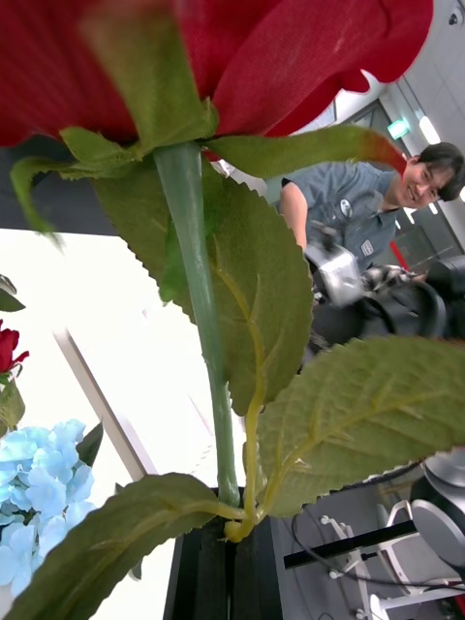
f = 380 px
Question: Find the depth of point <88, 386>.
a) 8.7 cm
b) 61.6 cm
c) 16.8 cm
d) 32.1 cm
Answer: b

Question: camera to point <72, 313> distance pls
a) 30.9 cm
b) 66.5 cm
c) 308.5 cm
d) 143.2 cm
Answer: b

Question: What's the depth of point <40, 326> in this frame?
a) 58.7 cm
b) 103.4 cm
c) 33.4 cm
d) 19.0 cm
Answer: a

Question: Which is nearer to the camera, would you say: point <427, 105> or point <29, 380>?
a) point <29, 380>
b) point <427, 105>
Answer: a

